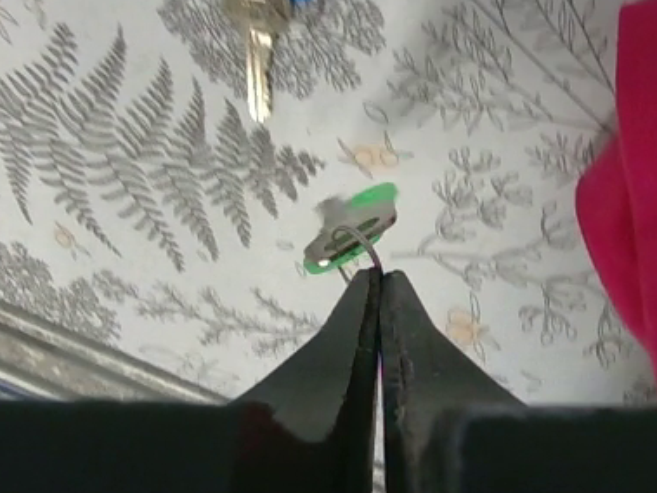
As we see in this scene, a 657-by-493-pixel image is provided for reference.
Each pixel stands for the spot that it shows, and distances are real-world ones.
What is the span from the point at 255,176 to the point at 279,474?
0.216 m

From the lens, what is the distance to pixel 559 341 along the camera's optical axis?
0.811ft

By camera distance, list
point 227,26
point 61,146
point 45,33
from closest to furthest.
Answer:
point 227,26, point 45,33, point 61,146

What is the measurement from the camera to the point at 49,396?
37.5 cm

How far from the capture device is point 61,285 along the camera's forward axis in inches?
12.69

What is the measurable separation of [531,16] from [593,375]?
0.456ft

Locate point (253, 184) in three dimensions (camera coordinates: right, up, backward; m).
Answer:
(-0.027, 0.023, -0.252)

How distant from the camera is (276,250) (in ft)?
0.877

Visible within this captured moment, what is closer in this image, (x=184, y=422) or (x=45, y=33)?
(x=184, y=422)

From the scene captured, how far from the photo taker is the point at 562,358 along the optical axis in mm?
251

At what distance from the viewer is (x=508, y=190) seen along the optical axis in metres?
0.219

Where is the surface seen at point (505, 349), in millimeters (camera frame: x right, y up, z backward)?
(68, -39, -258)

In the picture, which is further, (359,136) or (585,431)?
(359,136)

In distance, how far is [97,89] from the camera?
0.822 ft

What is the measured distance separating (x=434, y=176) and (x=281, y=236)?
6.8 centimetres

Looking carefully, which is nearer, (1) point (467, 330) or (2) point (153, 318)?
(1) point (467, 330)

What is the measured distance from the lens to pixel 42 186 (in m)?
0.289

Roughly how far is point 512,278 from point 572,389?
0.056m

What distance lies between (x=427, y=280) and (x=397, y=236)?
0.021 metres

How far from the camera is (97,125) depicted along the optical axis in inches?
10.26

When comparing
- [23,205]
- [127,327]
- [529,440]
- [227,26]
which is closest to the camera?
[529,440]

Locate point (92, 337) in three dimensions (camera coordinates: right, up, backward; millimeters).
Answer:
(-112, -43, -338)
